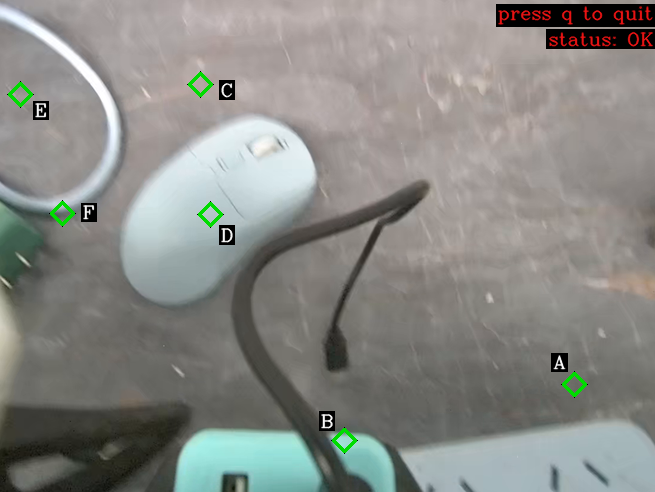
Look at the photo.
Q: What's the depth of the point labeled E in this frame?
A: 24.8 cm
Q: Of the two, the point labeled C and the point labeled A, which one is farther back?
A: The point labeled C
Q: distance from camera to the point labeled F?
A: 21.6 cm
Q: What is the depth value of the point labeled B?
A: 7.7 cm
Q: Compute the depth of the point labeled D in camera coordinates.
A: 18.3 cm
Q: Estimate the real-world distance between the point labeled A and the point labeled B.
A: 15.0 cm
